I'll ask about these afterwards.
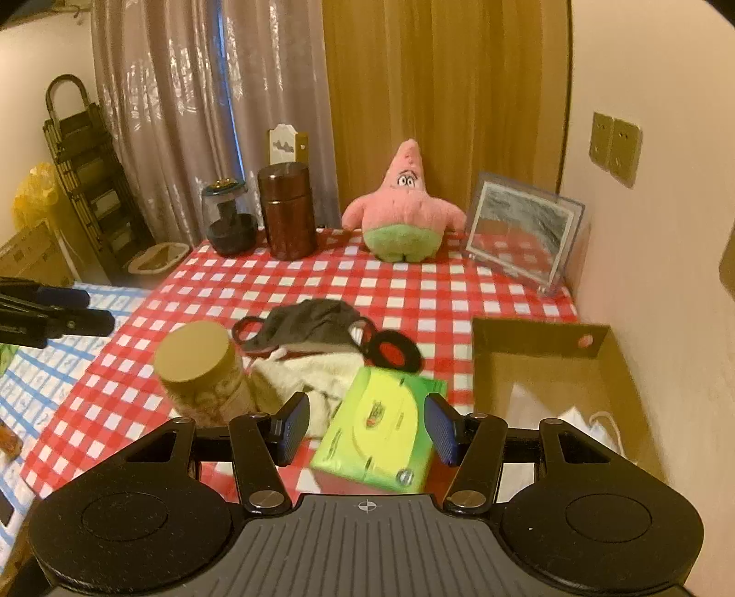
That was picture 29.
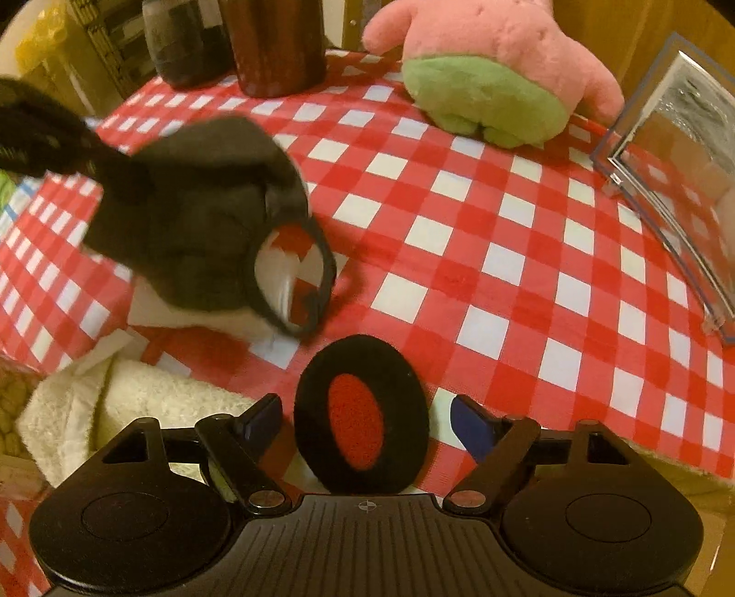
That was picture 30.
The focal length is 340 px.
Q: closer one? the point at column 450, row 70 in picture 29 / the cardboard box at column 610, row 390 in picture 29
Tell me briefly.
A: The cardboard box at column 610, row 390 in picture 29 is nearer the lens.
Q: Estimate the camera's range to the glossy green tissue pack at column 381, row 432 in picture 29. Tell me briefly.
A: Looks like 29.4 cm.
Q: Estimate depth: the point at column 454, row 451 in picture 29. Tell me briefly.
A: Its depth is about 10.3 cm.
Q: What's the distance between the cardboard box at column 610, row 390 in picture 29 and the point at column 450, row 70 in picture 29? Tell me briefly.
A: Around 63.6 cm, point to point.
